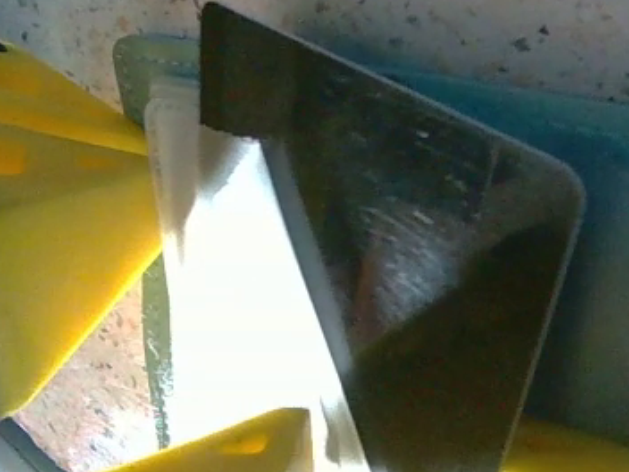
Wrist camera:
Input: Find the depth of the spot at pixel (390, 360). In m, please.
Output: Approximately 0.088 metres.
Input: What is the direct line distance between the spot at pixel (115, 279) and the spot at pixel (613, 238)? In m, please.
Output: approx 0.074 metres
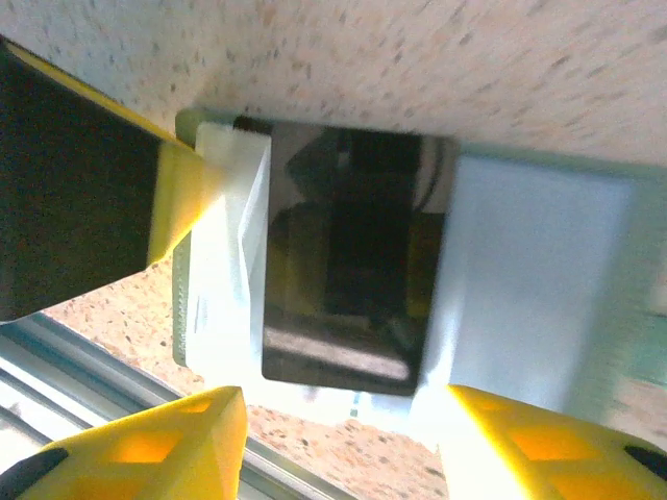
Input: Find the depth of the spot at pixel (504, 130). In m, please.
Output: Approximately 0.118 metres.
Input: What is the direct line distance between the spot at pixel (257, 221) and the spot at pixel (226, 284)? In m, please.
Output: approx 0.033 metres
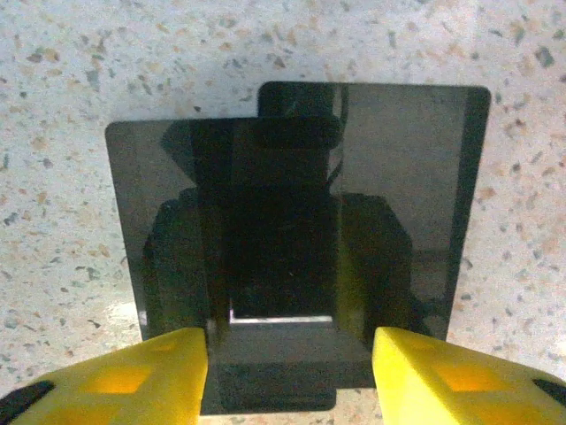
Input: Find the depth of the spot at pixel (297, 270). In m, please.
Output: Approximately 0.089 metres.
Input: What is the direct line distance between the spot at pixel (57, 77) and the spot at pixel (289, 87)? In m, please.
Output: approx 0.050 metres
